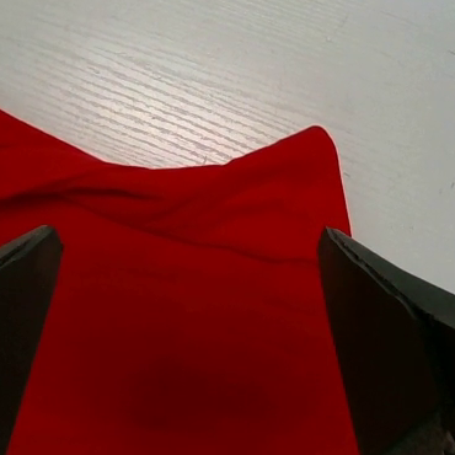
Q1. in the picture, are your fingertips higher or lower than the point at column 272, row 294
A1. Higher.

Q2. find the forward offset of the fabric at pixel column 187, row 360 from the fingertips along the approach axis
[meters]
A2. 0.010 m.

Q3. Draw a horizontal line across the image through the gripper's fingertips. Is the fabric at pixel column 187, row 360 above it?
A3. No.

